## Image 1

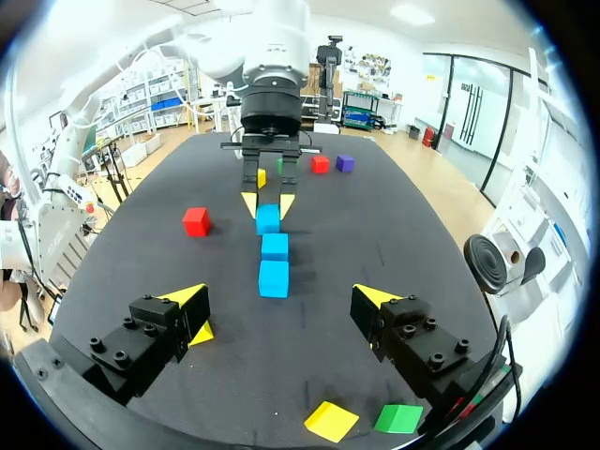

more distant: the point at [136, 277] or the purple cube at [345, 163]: the purple cube at [345, 163]
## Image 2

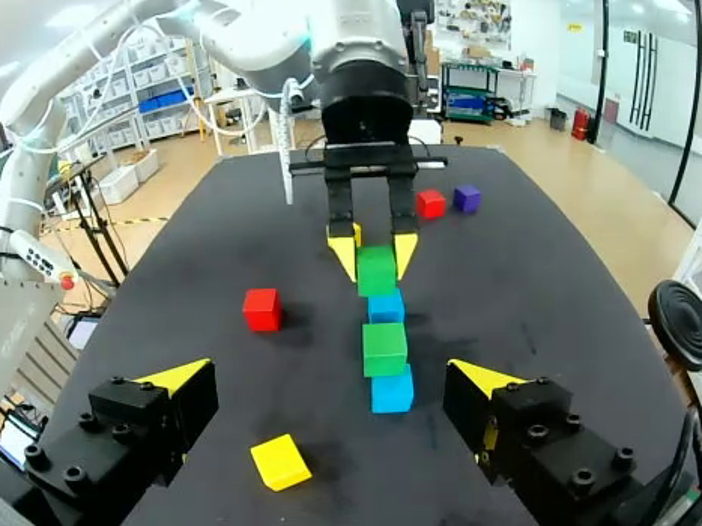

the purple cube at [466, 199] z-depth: 45 centimeters
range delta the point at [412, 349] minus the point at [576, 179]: -205 centimeters
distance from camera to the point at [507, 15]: 313 centimeters
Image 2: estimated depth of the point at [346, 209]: 26 centimeters
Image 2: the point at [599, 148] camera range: 314 centimeters
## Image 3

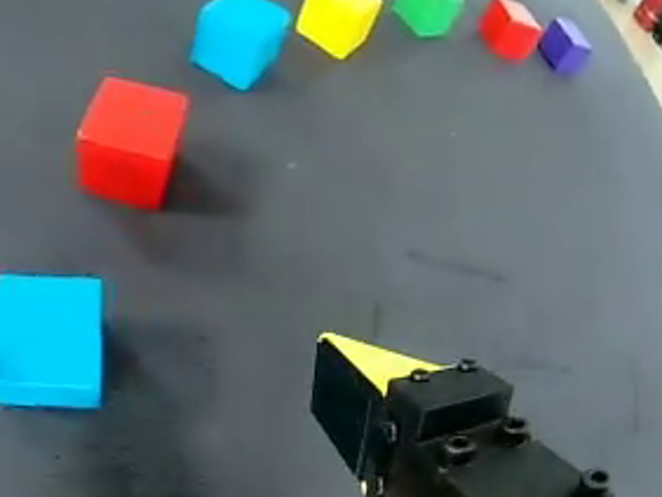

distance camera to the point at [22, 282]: 11 centimeters
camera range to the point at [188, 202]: 17 centimeters
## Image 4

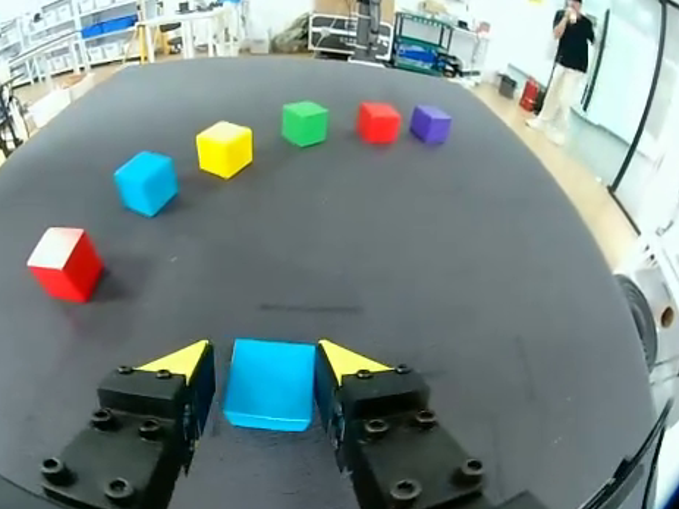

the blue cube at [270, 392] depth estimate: 10 centimeters
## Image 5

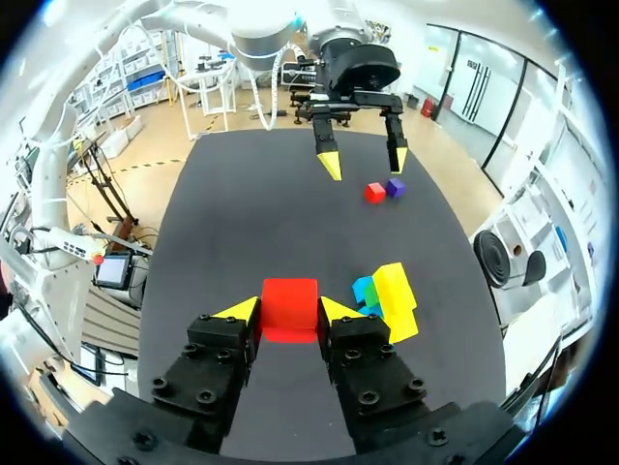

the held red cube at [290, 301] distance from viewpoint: 9 centimeters
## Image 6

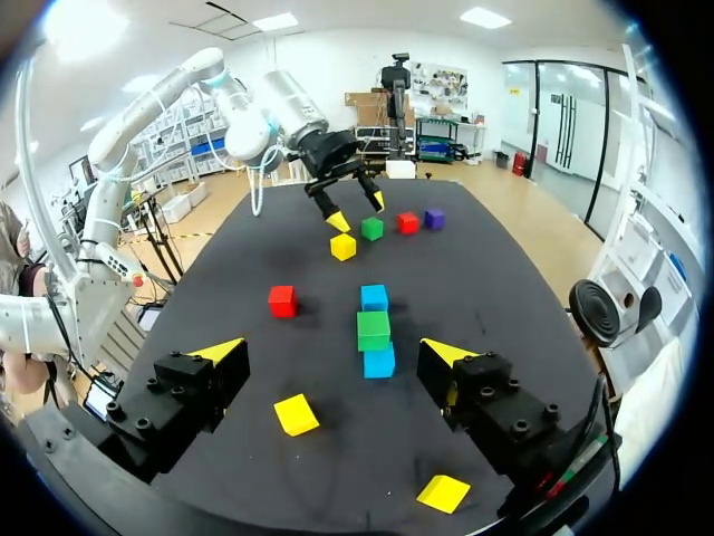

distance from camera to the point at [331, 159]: 37 centimeters
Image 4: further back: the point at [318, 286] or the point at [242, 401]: the point at [318, 286]
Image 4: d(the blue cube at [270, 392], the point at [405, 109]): 36 centimeters
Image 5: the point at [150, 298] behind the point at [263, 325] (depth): 16 centimeters
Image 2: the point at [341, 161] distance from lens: 25 centimeters
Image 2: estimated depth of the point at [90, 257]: 174 centimeters
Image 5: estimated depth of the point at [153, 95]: 278 centimeters
